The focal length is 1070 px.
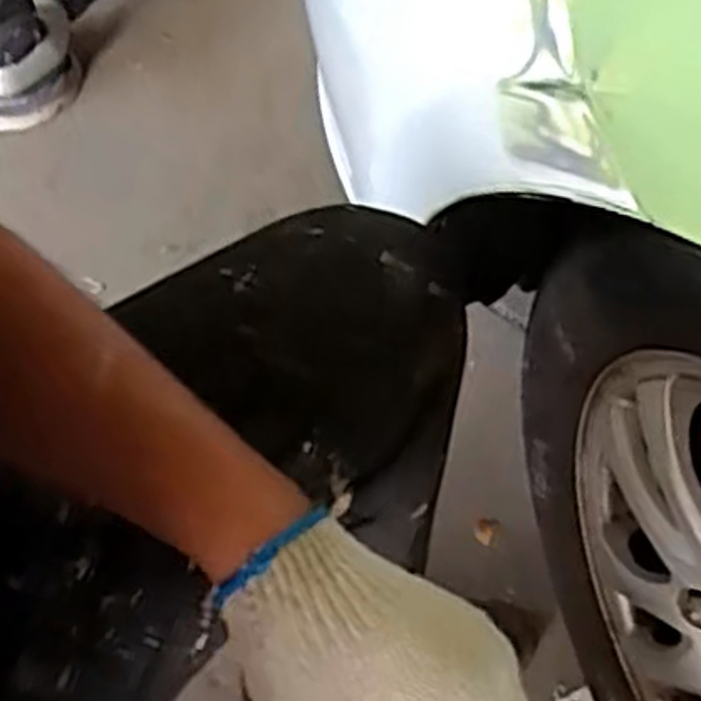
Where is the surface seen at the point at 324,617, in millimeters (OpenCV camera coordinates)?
(-8, 88, 354)

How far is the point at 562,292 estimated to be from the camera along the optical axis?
701 millimetres

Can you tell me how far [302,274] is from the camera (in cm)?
48.2

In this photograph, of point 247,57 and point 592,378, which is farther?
point 247,57

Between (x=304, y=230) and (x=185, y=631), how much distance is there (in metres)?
0.190

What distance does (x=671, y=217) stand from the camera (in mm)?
412

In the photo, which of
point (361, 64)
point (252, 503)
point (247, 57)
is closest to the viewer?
point (252, 503)

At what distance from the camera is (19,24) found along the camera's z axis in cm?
107.4

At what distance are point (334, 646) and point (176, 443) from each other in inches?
3.71

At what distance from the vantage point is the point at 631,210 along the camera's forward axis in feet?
1.417

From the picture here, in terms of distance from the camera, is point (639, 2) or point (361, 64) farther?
point (361, 64)

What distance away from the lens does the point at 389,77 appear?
1.985ft

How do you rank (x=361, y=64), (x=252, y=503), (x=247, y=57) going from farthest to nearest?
(x=247, y=57) > (x=361, y=64) > (x=252, y=503)

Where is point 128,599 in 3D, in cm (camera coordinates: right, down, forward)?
(-9.7, 10.9, 47.6)

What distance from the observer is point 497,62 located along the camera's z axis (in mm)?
468

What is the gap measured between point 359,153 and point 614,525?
32.6 cm

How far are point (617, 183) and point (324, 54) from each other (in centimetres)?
33.4

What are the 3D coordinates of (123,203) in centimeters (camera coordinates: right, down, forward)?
(-24.2, -15.7, 113.8)

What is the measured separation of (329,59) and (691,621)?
1.420ft

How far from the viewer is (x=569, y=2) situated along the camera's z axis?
415 millimetres

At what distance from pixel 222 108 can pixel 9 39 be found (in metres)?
0.223

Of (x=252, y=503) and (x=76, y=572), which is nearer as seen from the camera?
(x=252, y=503)

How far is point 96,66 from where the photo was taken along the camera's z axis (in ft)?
3.864
